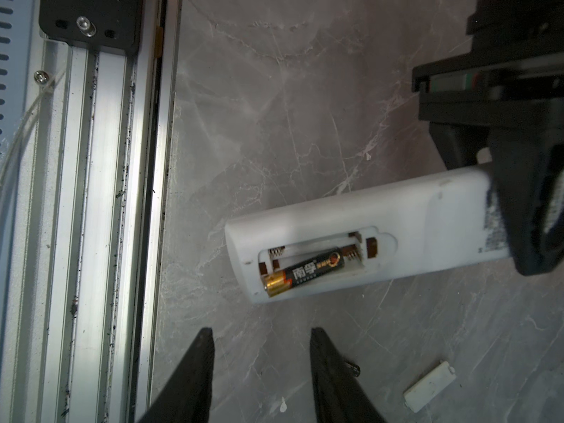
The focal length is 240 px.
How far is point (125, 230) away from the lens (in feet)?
0.647

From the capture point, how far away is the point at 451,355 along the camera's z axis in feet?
0.948

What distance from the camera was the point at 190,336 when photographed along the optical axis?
0.210 metres

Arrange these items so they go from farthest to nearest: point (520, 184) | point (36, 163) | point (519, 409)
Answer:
point (519, 409), point (36, 163), point (520, 184)

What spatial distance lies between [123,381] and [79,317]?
0.064 metres

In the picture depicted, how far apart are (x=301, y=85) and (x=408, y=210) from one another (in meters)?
0.172

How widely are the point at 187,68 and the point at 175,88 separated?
0.066 ft

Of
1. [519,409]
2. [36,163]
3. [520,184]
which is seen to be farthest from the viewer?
[519,409]

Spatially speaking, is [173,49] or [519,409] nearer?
[173,49]

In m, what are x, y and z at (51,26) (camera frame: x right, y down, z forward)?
(-0.182, -0.137, 0.171)

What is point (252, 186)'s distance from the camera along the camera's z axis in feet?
0.732

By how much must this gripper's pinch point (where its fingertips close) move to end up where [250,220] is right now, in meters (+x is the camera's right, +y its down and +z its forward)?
(-0.009, -0.044, 0.025)

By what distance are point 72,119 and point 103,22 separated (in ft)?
0.259

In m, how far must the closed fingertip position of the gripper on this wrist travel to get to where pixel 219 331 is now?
0.142

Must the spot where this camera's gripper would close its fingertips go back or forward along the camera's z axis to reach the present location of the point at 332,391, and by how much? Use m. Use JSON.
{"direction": "back", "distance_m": 0.028}

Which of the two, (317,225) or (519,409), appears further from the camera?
(519,409)

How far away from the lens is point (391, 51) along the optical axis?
0.862 feet

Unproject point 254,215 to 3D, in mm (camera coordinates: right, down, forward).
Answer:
(-15, 2, 123)

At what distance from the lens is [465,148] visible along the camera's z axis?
127 mm

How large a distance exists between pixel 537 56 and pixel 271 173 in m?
0.174

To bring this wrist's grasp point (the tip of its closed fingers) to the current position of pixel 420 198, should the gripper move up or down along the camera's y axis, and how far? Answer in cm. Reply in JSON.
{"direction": "up", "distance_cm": 5.4}

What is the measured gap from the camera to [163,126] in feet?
0.669

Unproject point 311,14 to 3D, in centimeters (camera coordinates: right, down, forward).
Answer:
(2.9, -18.6, 23.7)

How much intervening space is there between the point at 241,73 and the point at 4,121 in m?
0.193

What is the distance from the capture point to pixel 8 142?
0.554 ft

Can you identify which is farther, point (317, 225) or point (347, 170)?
point (347, 170)

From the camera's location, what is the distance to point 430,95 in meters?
0.131
